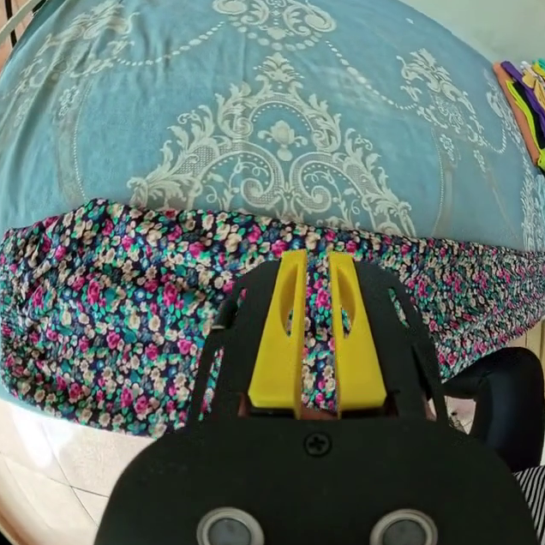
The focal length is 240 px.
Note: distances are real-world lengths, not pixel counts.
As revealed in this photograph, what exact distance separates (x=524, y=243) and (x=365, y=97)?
0.504m

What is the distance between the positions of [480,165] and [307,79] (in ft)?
1.302

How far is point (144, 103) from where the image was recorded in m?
0.256

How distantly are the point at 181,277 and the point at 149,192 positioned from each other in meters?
0.107

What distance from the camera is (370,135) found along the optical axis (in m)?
0.306

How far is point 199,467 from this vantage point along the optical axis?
0.046 meters

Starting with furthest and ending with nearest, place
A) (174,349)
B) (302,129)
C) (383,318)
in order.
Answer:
(302,129), (174,349), (383,318)

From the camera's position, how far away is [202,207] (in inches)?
10.29

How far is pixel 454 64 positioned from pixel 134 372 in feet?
3.025

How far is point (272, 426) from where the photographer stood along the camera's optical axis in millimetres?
53

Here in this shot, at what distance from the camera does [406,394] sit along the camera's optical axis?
0.188 feet

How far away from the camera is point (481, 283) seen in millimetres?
304

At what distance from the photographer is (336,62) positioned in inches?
12.07

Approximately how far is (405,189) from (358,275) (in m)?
0.290

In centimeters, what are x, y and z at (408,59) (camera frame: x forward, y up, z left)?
(33.8, 46.5, -26.8)

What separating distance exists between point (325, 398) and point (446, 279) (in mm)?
244

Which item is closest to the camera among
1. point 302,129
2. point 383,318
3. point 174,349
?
point 383,318

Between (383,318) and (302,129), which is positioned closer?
(383,318)

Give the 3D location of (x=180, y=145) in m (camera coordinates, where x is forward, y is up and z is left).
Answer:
(0.262, 0.150, 0.117)

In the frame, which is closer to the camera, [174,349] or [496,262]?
[174,349]

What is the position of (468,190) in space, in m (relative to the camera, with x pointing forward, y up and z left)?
(0.335, 0.154, -0.359)

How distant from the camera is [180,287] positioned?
0.238 metres
